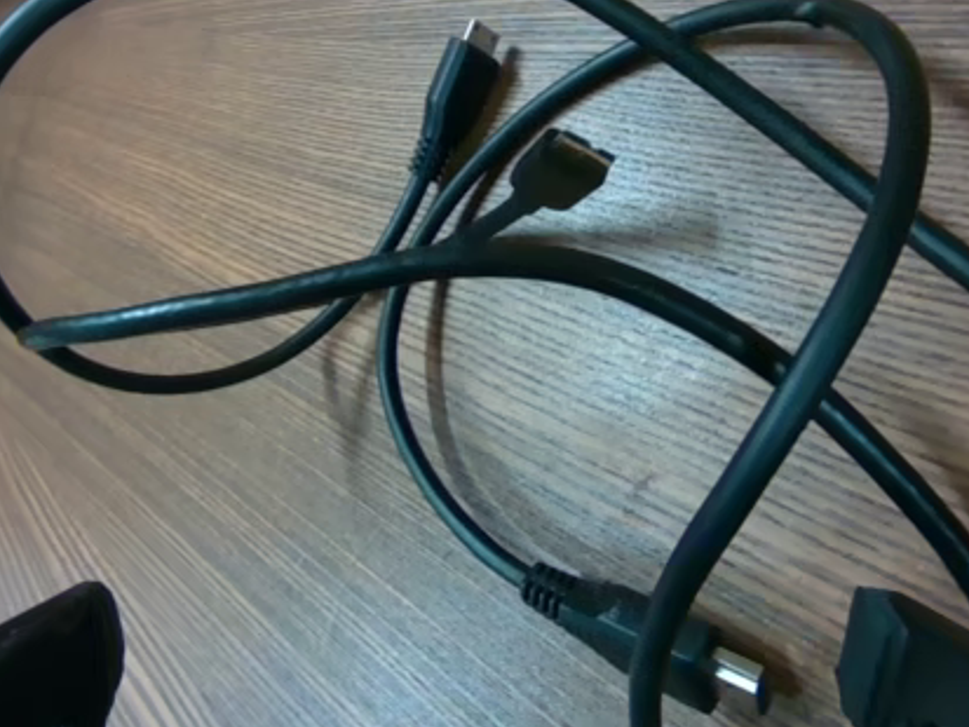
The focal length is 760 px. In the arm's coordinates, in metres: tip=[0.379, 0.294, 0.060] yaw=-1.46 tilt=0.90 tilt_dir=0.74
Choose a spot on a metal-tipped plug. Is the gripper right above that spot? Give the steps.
Metal-tipped plug: pixel (726, 678)
Spot straight below the gripper: (709, 599)
Error right in the image ≈ 0.005 m
Error up in the image ≈ -0.014 m
Image right, in the arm's axes = (cos(yaw), sin(yaw)) = (cos(-1.46), sin(-1.46)) = (0.111, -0.994)
Image up, in the arm's axes = (-sin(yaw), cos(yaw)) = (0.994, 0.111)
Move = error right * image right + error up * image up = 0.005 * (0.111, -0.994) + (-0.014) * (0.994, 0.111) = (-0.013, -0.007) m
New position = tip + move = (0.379, 0.294) + (-0.013, -0.007) = (0.366, 0.287) m
Length of the move = sqrt((-0.013)^2 + (-0.007)^2) = 0.015 m
Lined up (within 0.02 m)? 0.015 < 0.02, so yes
